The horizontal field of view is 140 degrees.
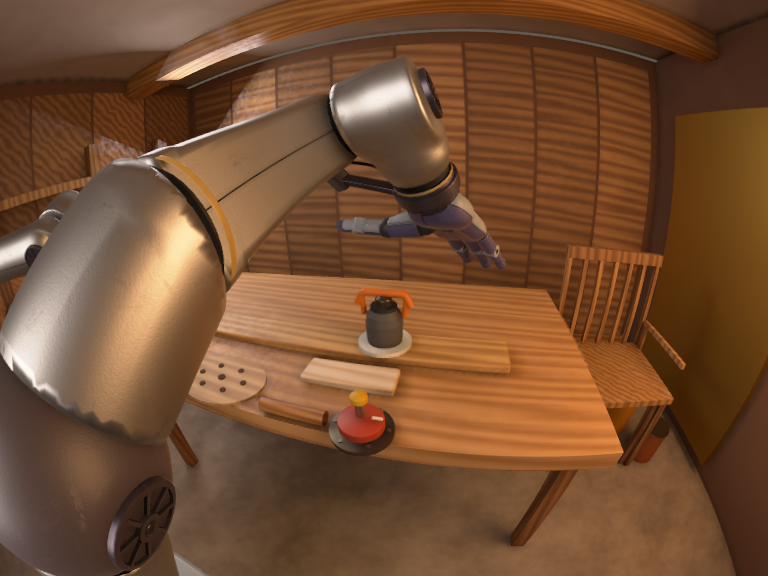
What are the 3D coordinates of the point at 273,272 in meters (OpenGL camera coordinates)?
(-1.028, 0.144, -2.798)

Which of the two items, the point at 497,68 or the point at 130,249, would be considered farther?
the point at 497,68

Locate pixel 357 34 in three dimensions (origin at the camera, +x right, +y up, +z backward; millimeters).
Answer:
(-199, 1899, -1813)

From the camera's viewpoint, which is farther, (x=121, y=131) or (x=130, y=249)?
(x=121, y=131)

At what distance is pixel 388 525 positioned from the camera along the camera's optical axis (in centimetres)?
112.1

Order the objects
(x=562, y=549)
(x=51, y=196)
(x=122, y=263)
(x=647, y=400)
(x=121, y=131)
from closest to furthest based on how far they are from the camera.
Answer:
(x=122, y=263), (x=562, y=549), (x=647, y=400), (x=51, y=196), (x=121, y=131)

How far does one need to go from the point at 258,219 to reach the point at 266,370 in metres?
0.974

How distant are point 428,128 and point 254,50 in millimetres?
2628

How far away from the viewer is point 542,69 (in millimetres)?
1642

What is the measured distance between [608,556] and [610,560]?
2.4 cm

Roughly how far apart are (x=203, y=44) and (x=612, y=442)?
9.112ft

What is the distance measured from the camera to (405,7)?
45.85 inches

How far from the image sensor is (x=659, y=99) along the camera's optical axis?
4.650 ft

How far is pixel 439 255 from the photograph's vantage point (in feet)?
7.772

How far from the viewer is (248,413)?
2.645ft

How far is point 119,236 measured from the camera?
0.066 metres

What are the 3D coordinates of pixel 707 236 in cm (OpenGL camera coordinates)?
(189.7, 30.2, -112.0)

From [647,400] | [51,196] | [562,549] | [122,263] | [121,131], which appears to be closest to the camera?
[122,263]

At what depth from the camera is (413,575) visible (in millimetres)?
882

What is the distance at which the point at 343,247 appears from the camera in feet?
8.316

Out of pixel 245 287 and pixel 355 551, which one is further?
pixel 245 287

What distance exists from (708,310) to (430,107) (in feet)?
6.769

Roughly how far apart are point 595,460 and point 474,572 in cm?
78.0
